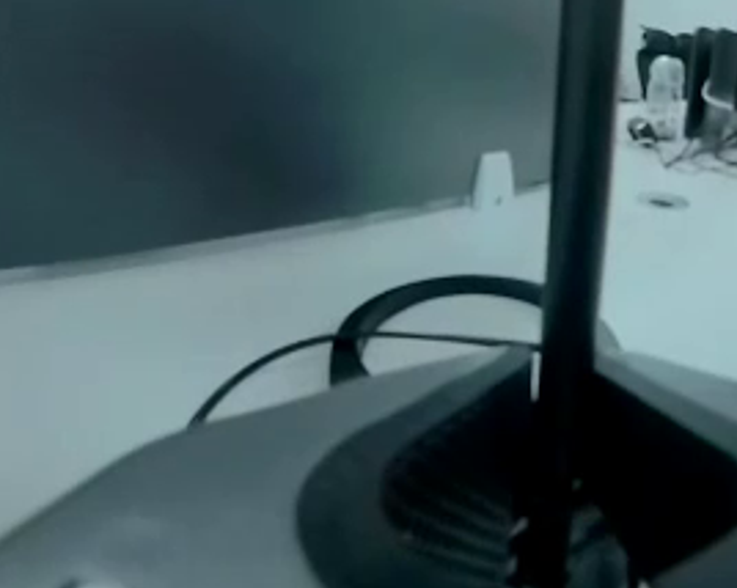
Given the surface at (661,114) and the surface at (259,226), the farther one from the lens is the surface at (661,114).
From the camera's viewpoint, the farther of the surface at (309,361) and the surface at (342,265) is the surface at (342,265).
The picture puts the surface at (507,83) at a depth of 36.3cm.
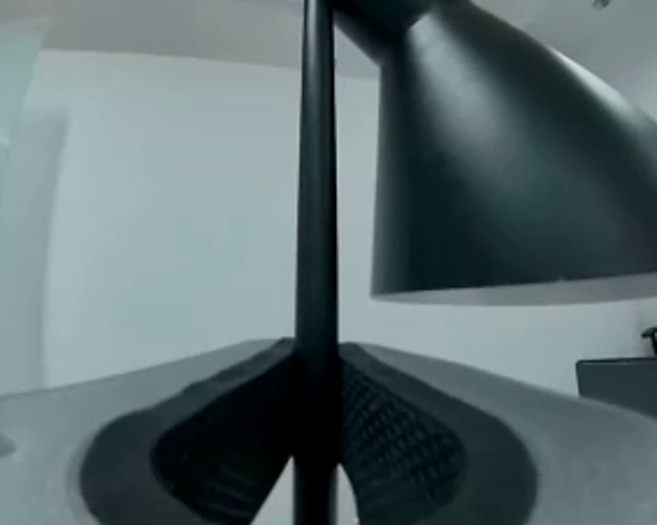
Given the surface at (70,270) and the surface at (321,207), the farther one from the lens is the surface at (70,270).
From the camera's viewpoint, the farther of the surface at (1,305) and the surface at (356,121) is the surface at (356,121).
The picture puts the surface at (84,170) at a depth of 126.5cm.
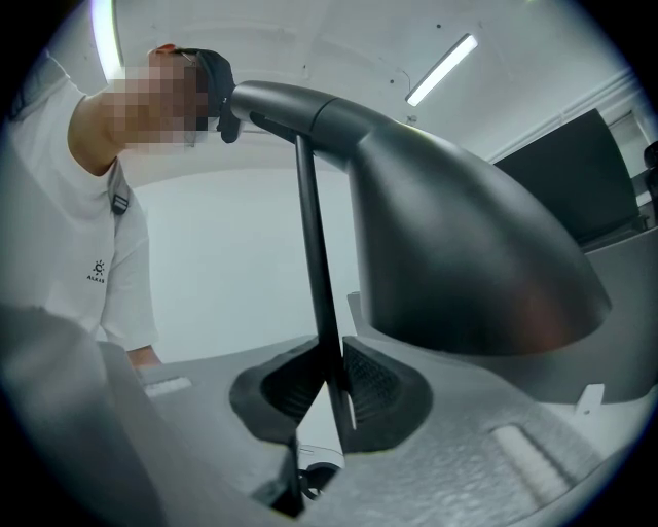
The picture puts the surface at (336,232) at a depth of 169.3cm.
